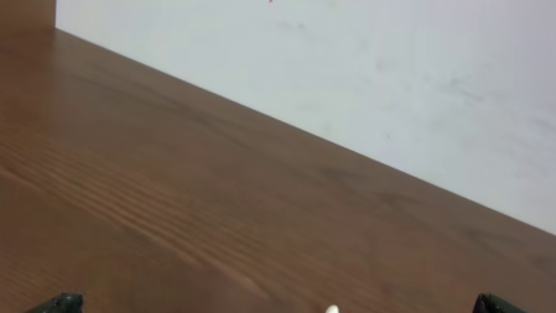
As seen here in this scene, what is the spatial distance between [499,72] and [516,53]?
2.9cm

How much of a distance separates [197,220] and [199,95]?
0.996ft

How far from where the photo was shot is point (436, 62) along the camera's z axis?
0.55m

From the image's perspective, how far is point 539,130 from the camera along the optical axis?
54.9 cm

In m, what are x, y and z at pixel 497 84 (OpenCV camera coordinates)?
(0.292, -0.095, 0.543)

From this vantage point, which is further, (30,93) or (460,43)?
(460,43)

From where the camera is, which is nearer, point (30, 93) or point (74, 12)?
point (30, 93)

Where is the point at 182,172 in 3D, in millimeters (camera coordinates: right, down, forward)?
(-106, 18, 445)

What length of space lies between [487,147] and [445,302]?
0.28m

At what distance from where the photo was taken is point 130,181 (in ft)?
1.32

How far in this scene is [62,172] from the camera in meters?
0.38

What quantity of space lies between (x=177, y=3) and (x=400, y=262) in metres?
0.49

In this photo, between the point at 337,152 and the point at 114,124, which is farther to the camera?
the point at 337,152

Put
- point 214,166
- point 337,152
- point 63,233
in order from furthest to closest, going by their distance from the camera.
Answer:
1. point 337,152
2. point 214,166
3. point 63,233

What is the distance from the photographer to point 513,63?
20.78 inches

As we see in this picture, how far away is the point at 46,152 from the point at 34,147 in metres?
0.01

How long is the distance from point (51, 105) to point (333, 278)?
1.263 feet

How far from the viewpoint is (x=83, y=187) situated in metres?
0.37

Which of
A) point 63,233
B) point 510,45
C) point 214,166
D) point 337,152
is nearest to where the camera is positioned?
point 63,233

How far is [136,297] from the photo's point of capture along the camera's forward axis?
290 millimetres

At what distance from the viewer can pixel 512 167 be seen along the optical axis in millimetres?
578

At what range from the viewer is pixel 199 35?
636mm

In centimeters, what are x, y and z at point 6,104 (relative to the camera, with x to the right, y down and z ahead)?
(-31.1, -5.9, 45.4)
